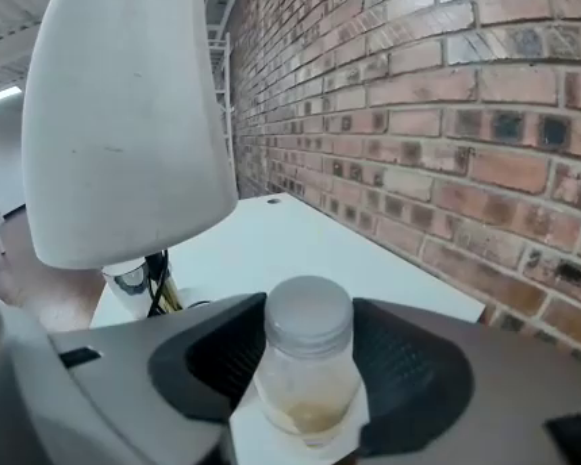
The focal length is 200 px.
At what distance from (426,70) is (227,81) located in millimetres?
1883

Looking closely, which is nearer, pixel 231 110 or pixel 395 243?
pixel 395 243

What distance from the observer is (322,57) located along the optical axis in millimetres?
456

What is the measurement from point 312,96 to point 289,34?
0.335m

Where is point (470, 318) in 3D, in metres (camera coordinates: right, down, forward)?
(0.280, 0.150, 0.249)

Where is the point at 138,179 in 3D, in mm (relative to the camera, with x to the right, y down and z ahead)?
(-71, -22, 81)

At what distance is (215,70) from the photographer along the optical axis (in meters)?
1.929

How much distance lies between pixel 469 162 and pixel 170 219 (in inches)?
14.83

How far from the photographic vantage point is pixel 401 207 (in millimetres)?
383

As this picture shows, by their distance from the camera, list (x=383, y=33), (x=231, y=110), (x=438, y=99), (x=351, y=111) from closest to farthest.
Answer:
1. (x=438, y=99)
2. (x=383, y=33)
3. (x=351, y=111)
4. (x=231, y=110)

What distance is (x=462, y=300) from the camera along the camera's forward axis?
11.12 inches

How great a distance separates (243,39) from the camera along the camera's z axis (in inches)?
41.43

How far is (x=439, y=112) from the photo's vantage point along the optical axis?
24.8cm

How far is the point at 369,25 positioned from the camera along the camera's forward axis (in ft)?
0.937

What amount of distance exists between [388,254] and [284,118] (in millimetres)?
675

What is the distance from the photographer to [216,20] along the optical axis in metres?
1.824

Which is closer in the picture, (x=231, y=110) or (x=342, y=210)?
(x=342, y=210)
